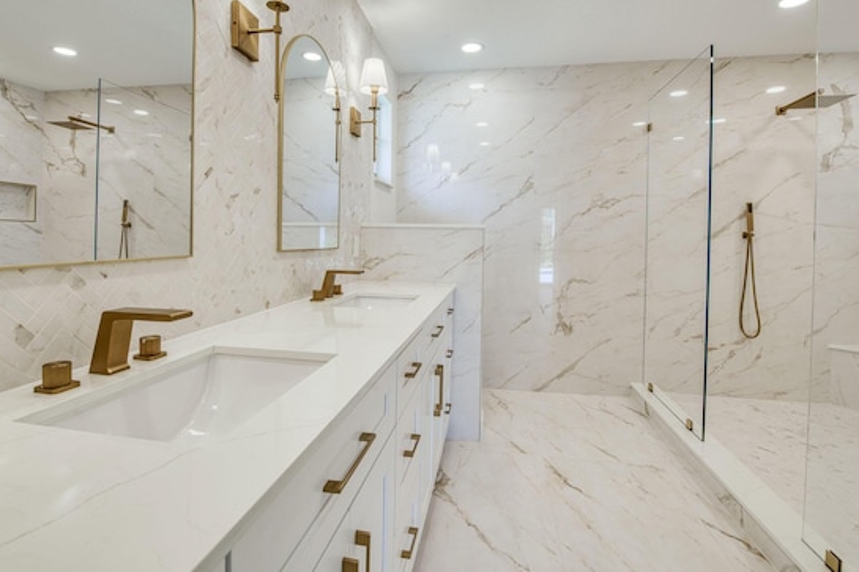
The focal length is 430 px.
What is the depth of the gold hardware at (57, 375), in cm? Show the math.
Edge pixels: (34, 386), (78, 386)
True size ≈ 7.5 cm
Size in pixels = 78 - 34 = 44 px
Depth = focal length * true size / size in pixels = 430 * 7.5 / 44 = 73.3 cm
